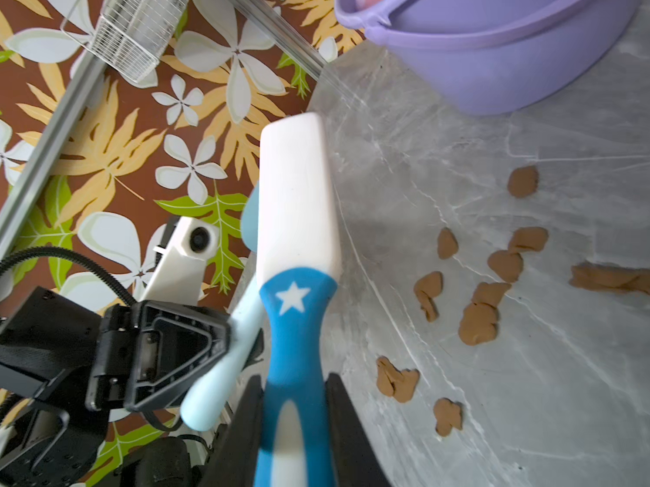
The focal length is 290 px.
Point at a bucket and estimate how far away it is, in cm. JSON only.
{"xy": [499, 32], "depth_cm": 19.9}
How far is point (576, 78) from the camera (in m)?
0.258
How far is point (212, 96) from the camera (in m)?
0.647
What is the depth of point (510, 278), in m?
0.242
